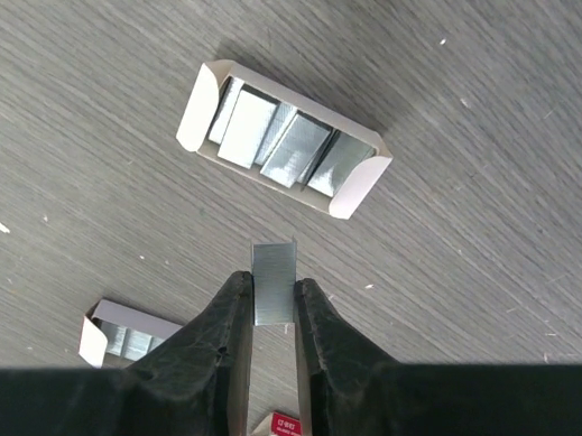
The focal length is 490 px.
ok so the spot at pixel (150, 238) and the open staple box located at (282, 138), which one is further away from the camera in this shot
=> The spot at pixel (150, 238) is the farther one.
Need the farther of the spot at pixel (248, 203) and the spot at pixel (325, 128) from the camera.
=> The spot at pixel (248, 203) is deeper.
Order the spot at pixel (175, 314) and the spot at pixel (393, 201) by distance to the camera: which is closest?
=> The nearer one is the spot at pixel (393, 201).
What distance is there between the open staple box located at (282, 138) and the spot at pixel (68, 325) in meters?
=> ~0.178 m
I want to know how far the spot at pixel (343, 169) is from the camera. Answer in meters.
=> Its depth is about 0.162 m.
